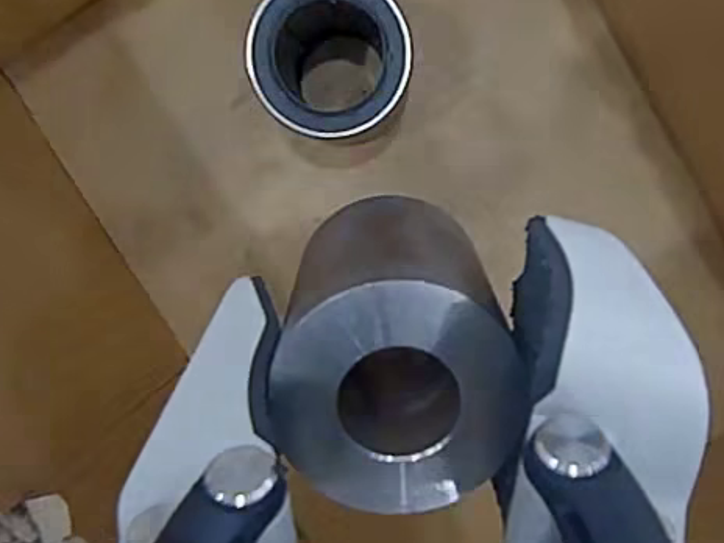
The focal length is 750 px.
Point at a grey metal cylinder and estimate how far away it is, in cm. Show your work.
Position in the image: (397, 375)
Edges: (270, 409), (500, 311)
Span in pixels = √((500 - 270)² + (409 - 311)²) = 250 px
Physical span ≈ 3.3 cm
Depth = focal length · physical span / span in pixels = 750 · 3.3 / 250 = 9.9 cm
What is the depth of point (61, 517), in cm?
17.6
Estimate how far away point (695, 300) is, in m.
0.31
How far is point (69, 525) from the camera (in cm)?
17.7
